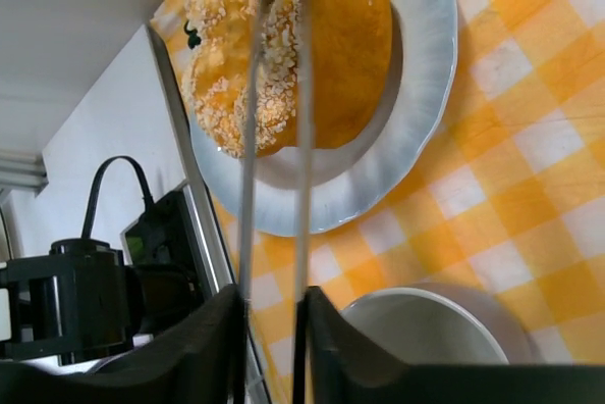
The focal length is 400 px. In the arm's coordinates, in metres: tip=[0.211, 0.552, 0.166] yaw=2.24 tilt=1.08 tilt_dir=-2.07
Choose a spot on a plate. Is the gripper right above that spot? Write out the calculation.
Plate: pixel (354, 173)
Going straight down, the gripper lands at: (403, 285)
Error right in the picture ≈ -0.017 m
Error up in the picture ≈ 0.068 m
Picture right, in the arm's axes = (cos(yaw), sin(yaw)) = (cos(2.24), sin(2.24)) = (-0.620, 0.784)
Picture up, in the arm's axes = (-sin(yaw), cos(yaw)) = (-0.784, -0.620)
Move = error right × picture right + error up × picture up = -0.017 × (-0.620, 0.784) + 0.068 × (-0.784, -0.620) = (-0.043, -0.055) m
New position = tip + move = (0.211, 0.552) + (-0.043, -0.055) = (0.168, 0.497) m
Length of the move = √((-0.043)² + (-0.055)²) = 0.070 m
Lined up (within 0.02 m)? 0.070 ≥ 0.02, so no
